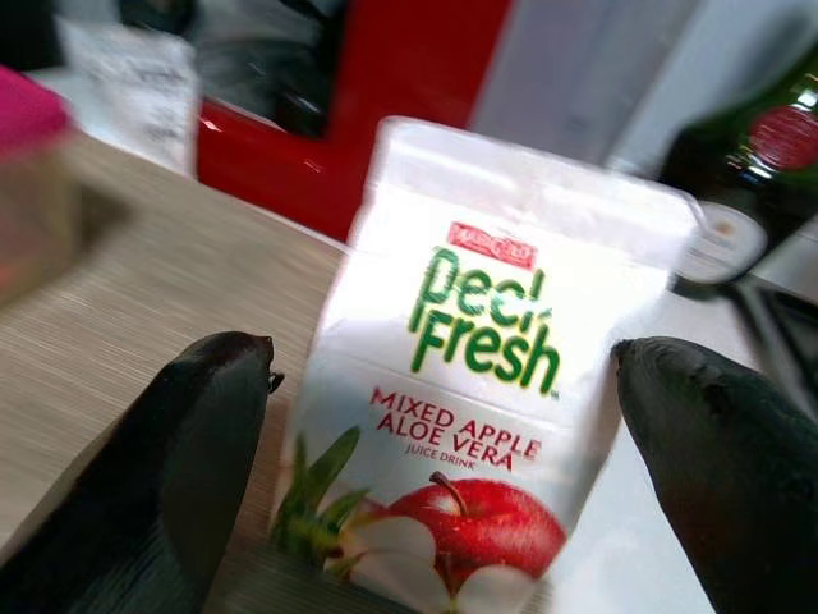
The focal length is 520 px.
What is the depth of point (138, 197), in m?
0.251
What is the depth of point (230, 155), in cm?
26.7
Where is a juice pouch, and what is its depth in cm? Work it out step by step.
Pixel: (447, 441)
Endpoints: (318, 327), (616, 423)
Size in the image = sqrt((616 - 318)**2 + (423 - 327)**2) = 313 px
Real size ~ 6.5 cm
Depth = focal length * real size / size in the image = 520 * 6.5 / 313 = 10.8 cm
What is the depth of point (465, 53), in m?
0.207
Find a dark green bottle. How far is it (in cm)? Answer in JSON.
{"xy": [745, 159], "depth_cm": 30.1}
